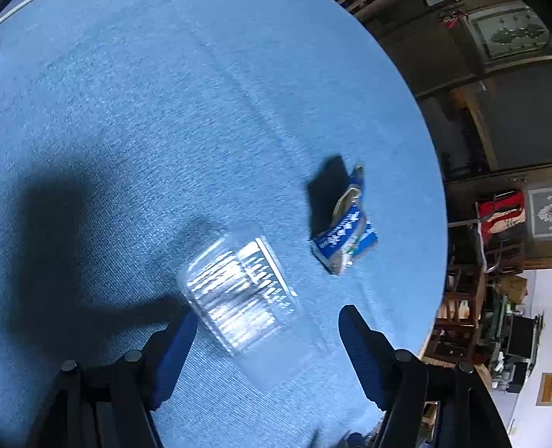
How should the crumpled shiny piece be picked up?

Pinch it gently around its middle, since it looks light and easy to crush.

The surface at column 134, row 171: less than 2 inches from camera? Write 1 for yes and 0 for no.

0

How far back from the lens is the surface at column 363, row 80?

About 10 inches.

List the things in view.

There are black gripper fingers, a blue surface, a pale block-shaped object, a crumpled blue and silver piece, and a cluttered background with shelves.

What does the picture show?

A black gripper reaches over a rounded blue surface holding a pale block-shaped object and a small crumpled blue and silver piece that looks like a wrapper.

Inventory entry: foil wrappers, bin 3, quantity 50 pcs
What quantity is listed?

50 pcs

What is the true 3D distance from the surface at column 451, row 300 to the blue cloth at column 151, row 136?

About 91 inches.

